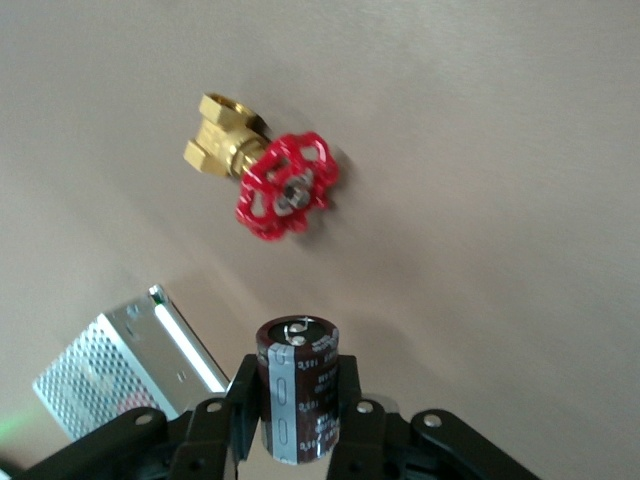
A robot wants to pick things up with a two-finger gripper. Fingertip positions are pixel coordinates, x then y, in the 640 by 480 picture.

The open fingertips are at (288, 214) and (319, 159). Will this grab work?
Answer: No

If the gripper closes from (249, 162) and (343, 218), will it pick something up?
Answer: Yes

